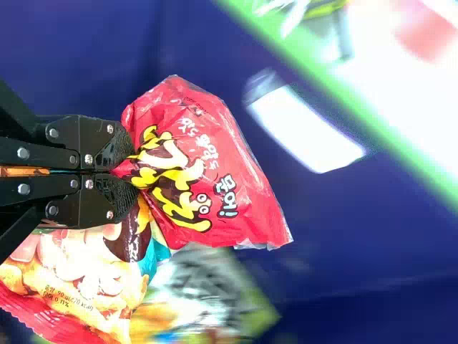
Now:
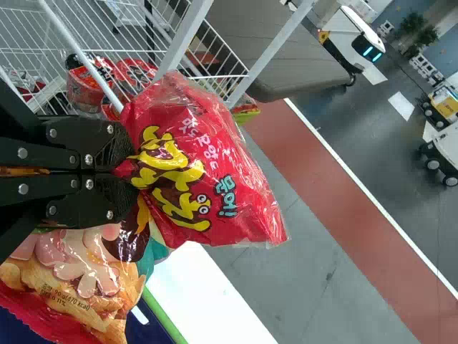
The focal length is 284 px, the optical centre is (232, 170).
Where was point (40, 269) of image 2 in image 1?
moved
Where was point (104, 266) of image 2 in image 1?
moved
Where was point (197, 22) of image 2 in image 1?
out of view
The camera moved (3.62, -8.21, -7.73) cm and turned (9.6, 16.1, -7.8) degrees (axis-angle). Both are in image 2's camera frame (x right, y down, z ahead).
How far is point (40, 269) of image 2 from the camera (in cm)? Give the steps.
In image 1: it moved, so can't triangulate
Estimated depth ≈ 13.8 cm
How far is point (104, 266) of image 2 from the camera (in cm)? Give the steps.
In image 1: it moved, so can't triangulate
Estimated depth ≈ 14.8 cm
